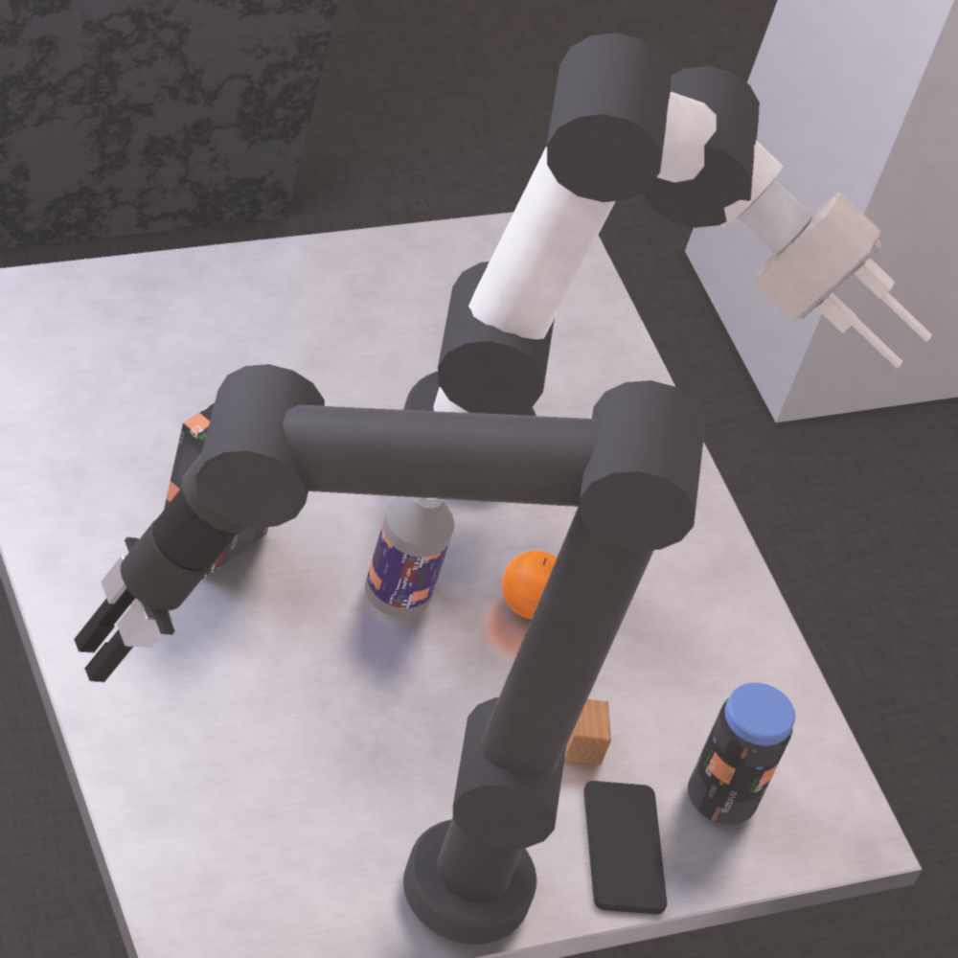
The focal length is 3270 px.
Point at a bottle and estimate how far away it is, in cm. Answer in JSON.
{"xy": [409, 556], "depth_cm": 313.4}
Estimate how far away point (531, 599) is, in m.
3.195
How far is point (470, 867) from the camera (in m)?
2.922
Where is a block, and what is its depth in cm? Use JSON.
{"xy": [590, 734], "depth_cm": 310.4}
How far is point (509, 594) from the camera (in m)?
3.207
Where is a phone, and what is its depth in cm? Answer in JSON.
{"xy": [625, 847], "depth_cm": 306.8}
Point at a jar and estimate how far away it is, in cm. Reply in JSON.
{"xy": [741, 753], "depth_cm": 303.4}
